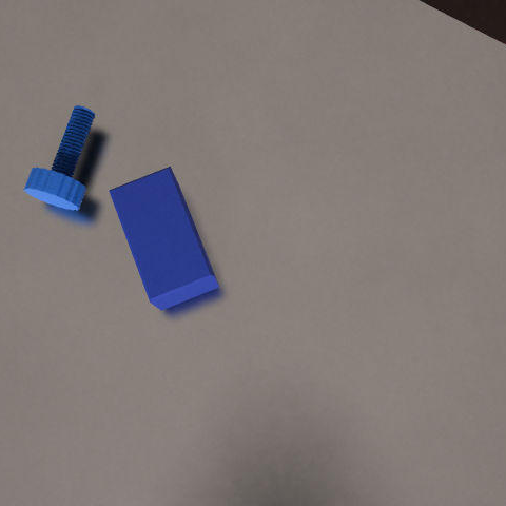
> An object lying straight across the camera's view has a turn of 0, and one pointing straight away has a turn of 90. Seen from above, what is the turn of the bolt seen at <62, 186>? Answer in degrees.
approx. 74°
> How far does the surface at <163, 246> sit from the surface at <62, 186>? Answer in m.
approx. 0.06 m
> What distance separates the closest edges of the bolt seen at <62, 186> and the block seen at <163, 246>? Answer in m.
approx. 0.02 m
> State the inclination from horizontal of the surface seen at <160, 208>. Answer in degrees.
approx. 0°
